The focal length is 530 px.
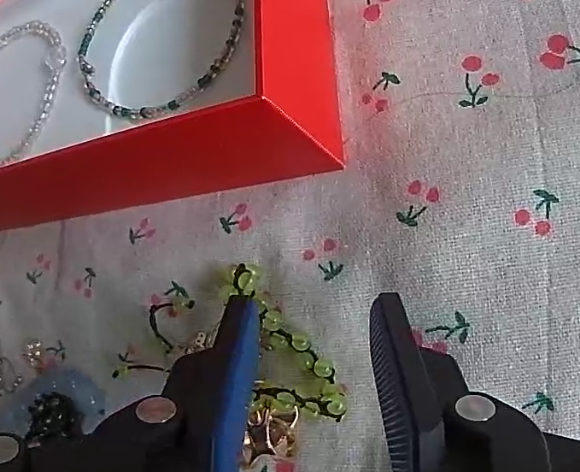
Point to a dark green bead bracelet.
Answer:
(161, 26)

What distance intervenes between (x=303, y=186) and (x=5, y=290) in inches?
5.65

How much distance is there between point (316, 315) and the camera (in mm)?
150

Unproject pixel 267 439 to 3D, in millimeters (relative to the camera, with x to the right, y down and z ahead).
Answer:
(-7, 60, 146)

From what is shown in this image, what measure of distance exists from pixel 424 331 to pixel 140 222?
0.10m

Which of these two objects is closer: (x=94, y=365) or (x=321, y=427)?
(x=321, y=427)

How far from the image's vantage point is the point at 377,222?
5.72 inches

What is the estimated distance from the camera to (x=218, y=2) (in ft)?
0.47

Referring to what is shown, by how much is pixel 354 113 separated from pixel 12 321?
16.5 centimetres

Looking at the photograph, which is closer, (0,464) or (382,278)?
(0,464)

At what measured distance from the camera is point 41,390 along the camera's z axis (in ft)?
0.63

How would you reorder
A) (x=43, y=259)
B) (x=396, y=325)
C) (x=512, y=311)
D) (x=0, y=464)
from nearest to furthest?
(x=0, y=464)
(x=396, y=325)
(x=512, y=311)
(x=43, y=259)

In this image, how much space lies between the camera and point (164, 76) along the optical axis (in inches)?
5.87

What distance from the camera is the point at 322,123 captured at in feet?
0.46

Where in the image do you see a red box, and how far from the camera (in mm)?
(135, 163), 140 mm

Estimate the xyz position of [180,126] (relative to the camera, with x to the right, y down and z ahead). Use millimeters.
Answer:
(-25, -25, 116)

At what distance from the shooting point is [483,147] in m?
0.14

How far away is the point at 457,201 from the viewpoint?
135mm

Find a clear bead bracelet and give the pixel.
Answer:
[5, 96]

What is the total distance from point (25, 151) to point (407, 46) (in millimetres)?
134
